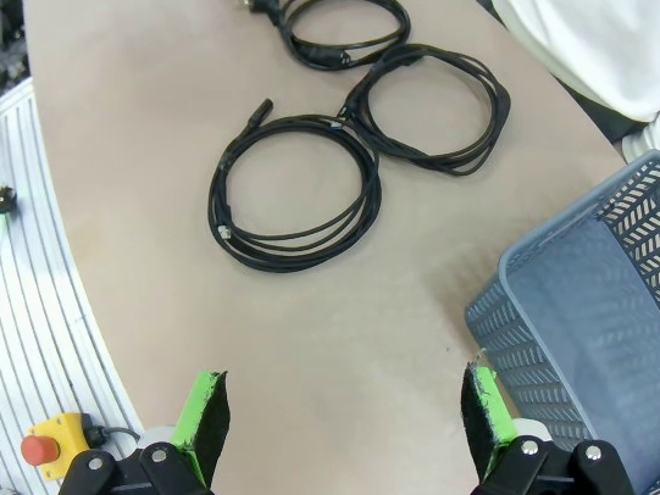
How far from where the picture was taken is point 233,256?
16.14 inches

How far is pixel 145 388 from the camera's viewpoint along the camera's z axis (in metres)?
0.371

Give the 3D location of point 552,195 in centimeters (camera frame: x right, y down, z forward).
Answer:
(23.7, -5.7, 42.8)

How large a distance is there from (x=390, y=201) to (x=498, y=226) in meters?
0.111

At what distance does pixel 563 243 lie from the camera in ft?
1.333

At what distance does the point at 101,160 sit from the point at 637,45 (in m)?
0.617

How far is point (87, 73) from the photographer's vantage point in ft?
1.628

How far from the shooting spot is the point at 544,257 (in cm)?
40.1

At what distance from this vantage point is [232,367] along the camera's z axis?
378 mm

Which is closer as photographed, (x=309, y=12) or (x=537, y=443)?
(x=537, y=443)

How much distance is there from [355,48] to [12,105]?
0.678 m

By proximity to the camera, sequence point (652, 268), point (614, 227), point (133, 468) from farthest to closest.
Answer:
point (614, 227), point (652, 268), point (133, 468)

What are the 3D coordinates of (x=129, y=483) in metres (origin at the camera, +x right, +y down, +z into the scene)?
(-0.047, 0.054, 0.085)

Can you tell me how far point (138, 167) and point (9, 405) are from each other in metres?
0.410

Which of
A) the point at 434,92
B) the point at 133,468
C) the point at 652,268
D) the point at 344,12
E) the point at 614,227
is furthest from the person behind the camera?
the point at 344,12

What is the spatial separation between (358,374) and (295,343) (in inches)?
2.43

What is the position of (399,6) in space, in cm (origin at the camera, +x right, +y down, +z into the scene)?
(8.7, -31.1, 50.6)

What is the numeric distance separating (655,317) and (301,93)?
464 millimetres

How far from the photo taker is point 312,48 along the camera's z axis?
1.531ft

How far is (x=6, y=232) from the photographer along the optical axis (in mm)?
581

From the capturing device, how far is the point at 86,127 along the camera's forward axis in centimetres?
46.7

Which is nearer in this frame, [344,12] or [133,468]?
[133,468]

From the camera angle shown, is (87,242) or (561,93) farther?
(561,93)
